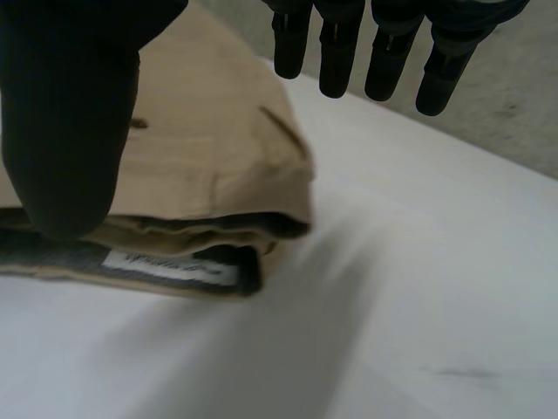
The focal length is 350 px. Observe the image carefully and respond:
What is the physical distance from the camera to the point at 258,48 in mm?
741

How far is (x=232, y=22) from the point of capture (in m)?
0.737
